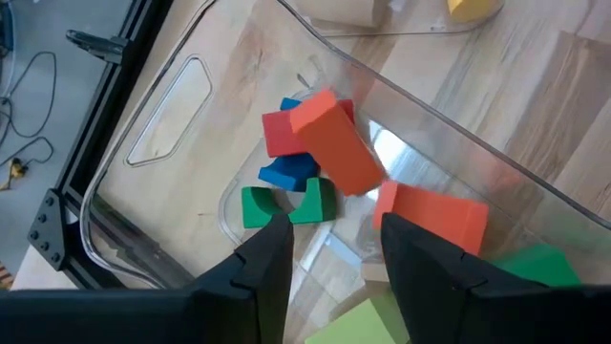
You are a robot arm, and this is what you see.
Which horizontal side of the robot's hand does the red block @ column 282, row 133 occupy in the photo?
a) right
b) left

b) left

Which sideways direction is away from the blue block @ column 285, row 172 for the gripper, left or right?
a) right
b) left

a) right

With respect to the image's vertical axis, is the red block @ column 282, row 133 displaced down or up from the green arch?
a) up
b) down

a) up

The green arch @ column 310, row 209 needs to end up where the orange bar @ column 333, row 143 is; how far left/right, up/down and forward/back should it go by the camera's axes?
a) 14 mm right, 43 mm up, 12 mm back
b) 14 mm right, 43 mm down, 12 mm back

a) 14 mm right, 43 mm up, 12 mm back

